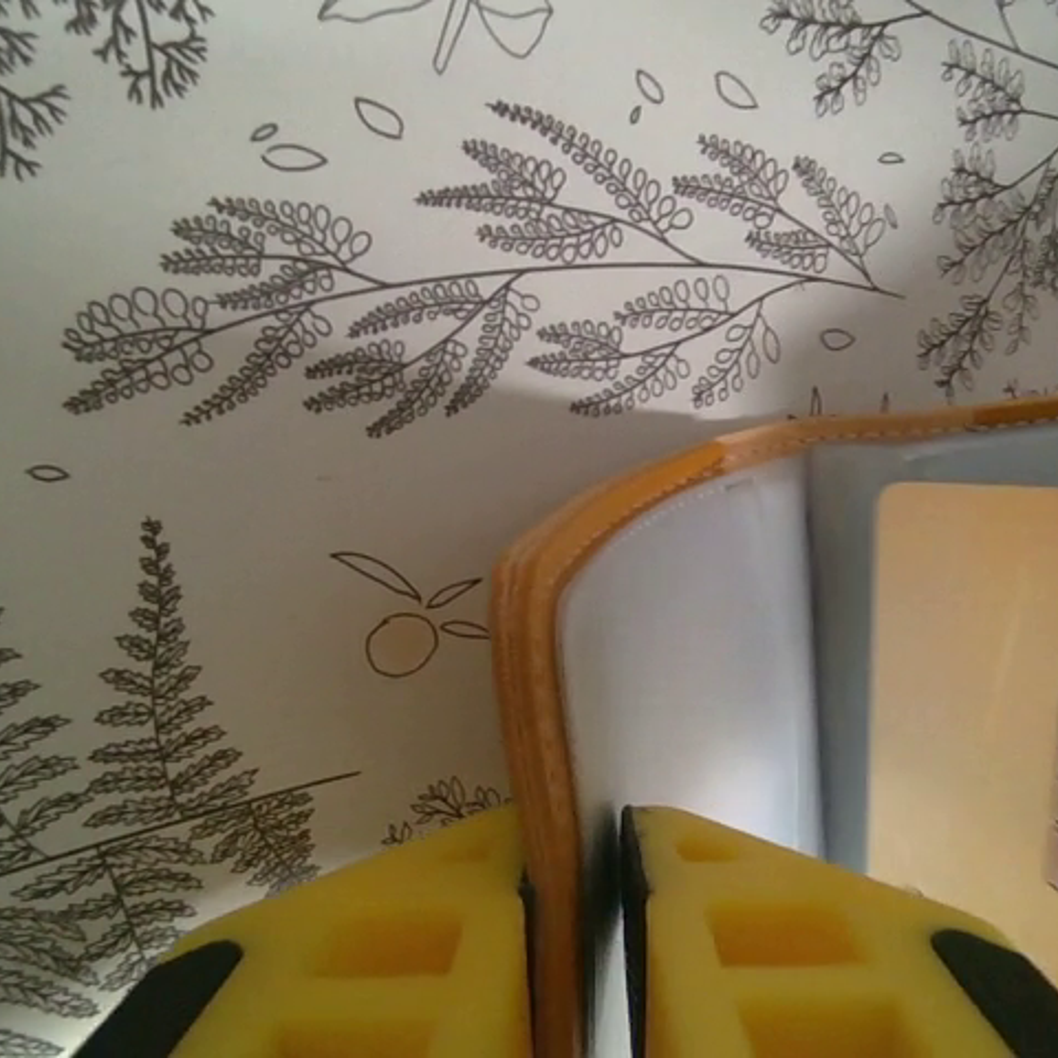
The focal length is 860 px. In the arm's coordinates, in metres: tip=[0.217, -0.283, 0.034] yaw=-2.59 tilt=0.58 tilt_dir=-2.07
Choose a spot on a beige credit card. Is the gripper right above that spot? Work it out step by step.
Beige credit card: pixel (1003, 664)
Going straight down, the gripper lands at: (586, 844)
Offset right in the image ≈ 0.049 m
Offset up in the image ≈ 0.015 m
Image right, in the arm's axes = (cos(yaw), sin(yaw)) = (cos(-2.59), sin(-2.59)) = (-0.852, -0.524)
Image up, in the arm's axes = (-sin(yaw), cos(yaw)) = (0.524, -0.852)
Move = offset right × image right + offset up × image up = 0.049 × (-0.852, -0.524) + 0.015 × (0.524, -0.852) = (-0.034, -0.038) m
Goal = tip + move = (0.217, -0.283) + (-0.034, -0.038) = (0.183, -0.321) m
Distance to move = √((-0.034)² + (-0.038)²) = 0.051 m
Lined up (within 0.02 m)? 0.051 ≥ 0.02, so no
